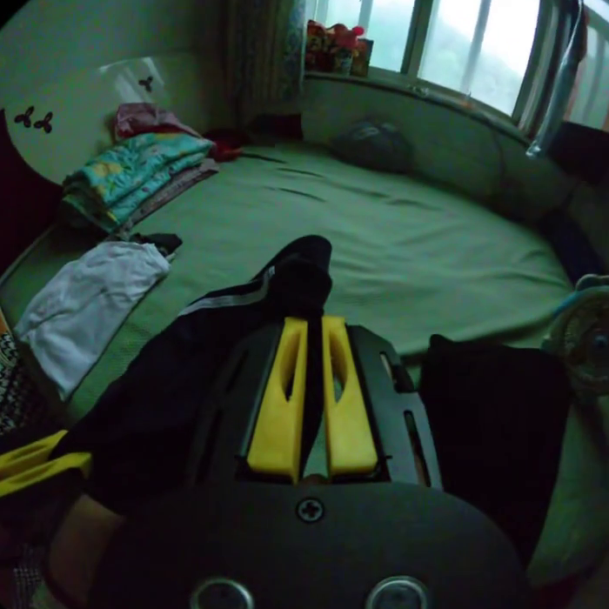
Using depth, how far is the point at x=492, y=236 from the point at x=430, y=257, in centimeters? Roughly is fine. The distance is about 49 cm.
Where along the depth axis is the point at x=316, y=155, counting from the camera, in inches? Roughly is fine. It's about 49 in away.
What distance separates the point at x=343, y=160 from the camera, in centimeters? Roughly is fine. It's about 123 cm away.
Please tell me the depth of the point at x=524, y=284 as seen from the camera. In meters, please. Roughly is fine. 0.65 m or so.
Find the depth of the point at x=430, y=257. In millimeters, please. 682 mm or so.
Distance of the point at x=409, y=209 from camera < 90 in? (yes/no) Yes.
